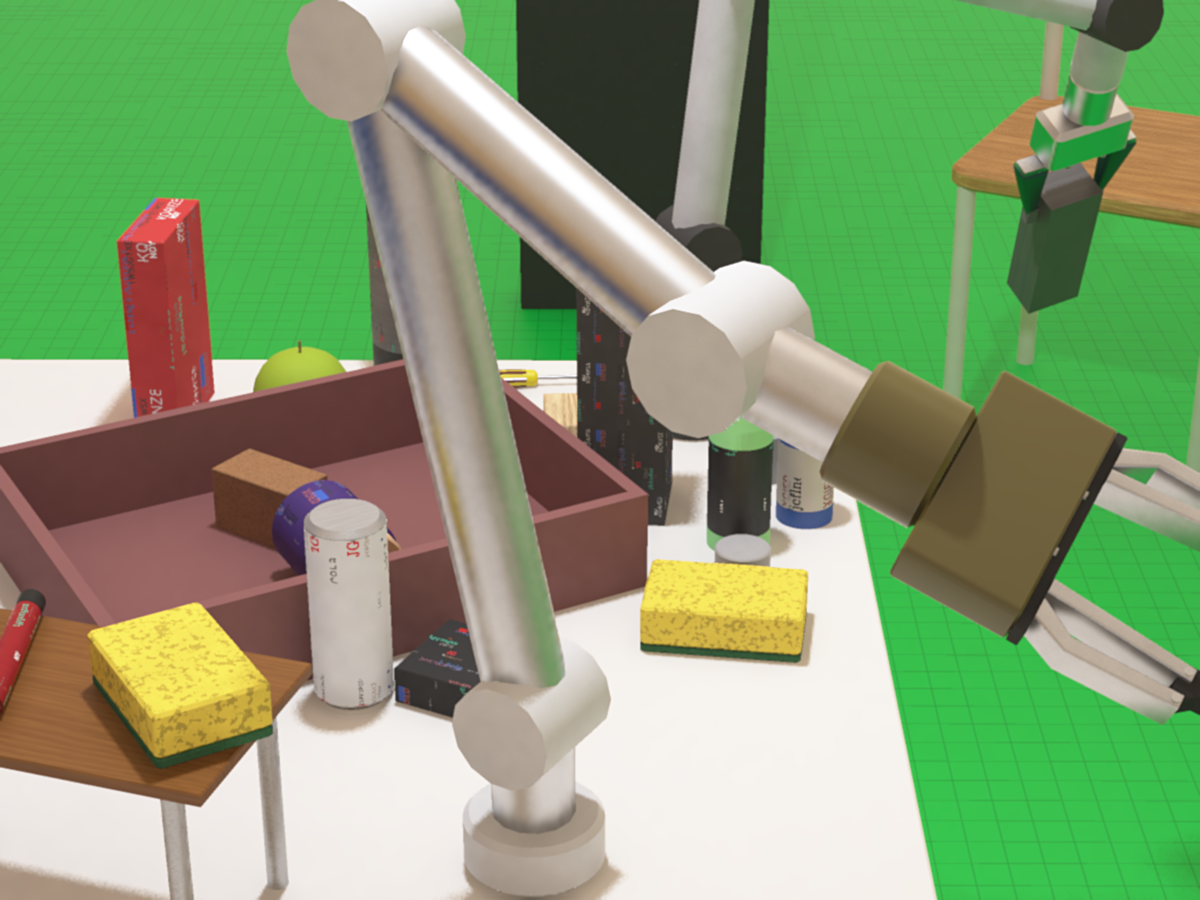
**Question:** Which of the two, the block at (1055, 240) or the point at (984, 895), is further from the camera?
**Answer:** the point at (984, 895)

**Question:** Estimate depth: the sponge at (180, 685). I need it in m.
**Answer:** 1.22 meters

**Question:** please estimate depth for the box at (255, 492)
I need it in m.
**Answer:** 1.72 meters

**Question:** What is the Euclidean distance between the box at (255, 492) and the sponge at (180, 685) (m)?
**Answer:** 0.51 meters

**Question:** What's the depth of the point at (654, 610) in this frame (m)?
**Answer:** 1.59 meters

